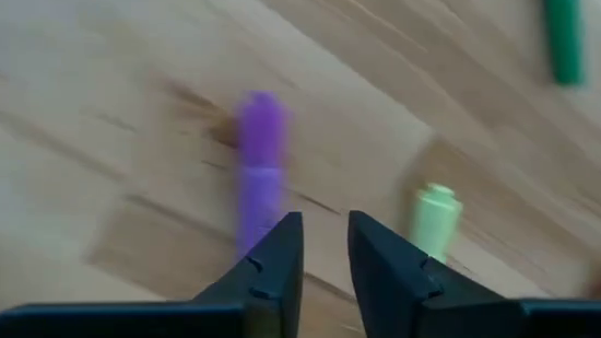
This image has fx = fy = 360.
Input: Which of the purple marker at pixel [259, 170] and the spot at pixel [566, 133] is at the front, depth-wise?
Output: The purple marker at pixel [259, 170].
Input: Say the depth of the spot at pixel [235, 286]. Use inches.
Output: 2.4in.
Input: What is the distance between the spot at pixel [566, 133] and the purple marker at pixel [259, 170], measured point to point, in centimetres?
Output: 15.7cm.
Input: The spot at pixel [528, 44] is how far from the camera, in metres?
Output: 0.163m.
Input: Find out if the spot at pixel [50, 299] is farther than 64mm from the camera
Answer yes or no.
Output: Yes.
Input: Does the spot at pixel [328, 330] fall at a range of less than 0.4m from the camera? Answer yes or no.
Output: Yes.
